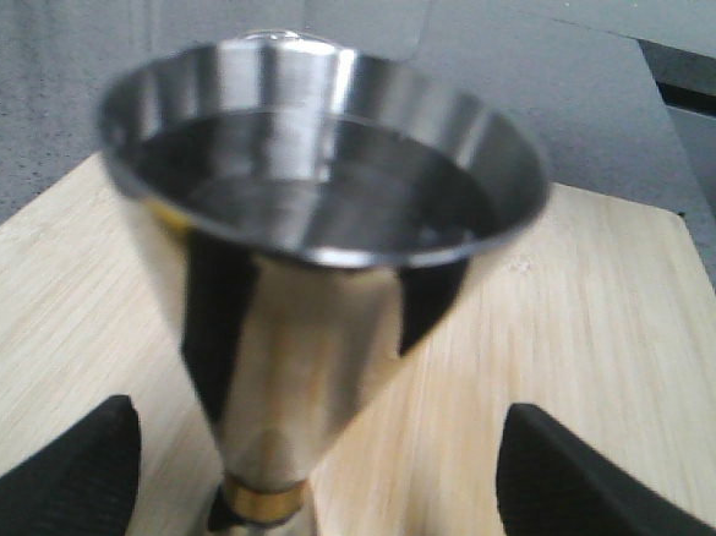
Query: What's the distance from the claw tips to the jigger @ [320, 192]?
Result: roughly 55 mm
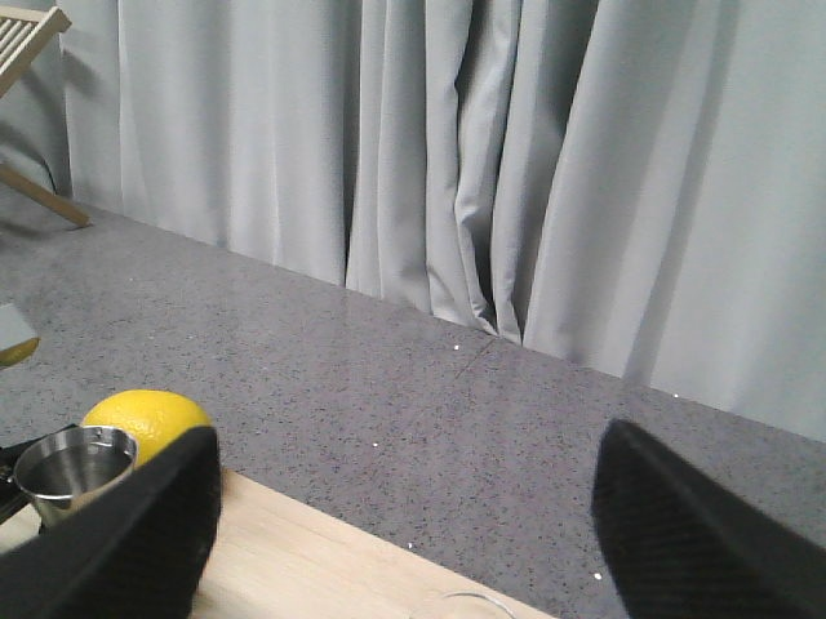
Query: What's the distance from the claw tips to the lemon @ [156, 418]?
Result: roughly 310 mm
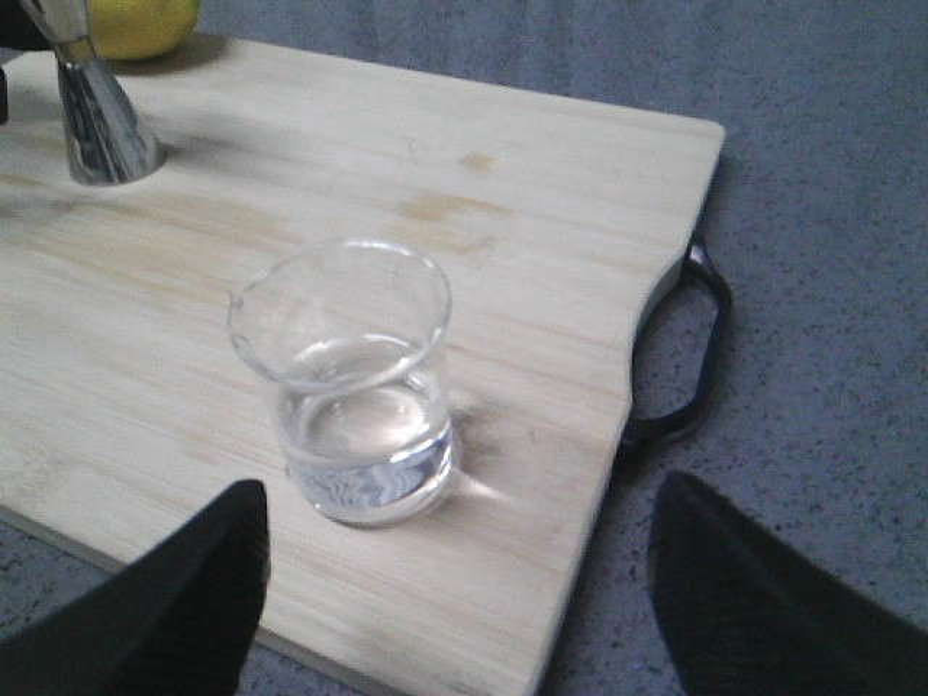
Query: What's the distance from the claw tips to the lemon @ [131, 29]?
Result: roughly 345 mm
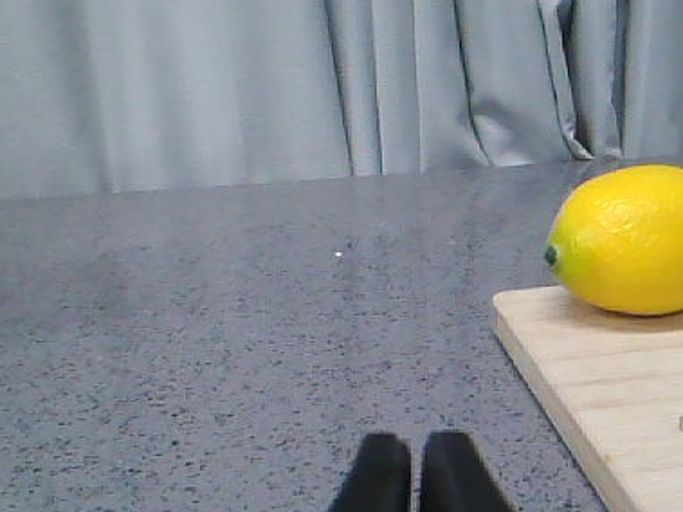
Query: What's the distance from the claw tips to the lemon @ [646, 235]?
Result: roughly 261 mm
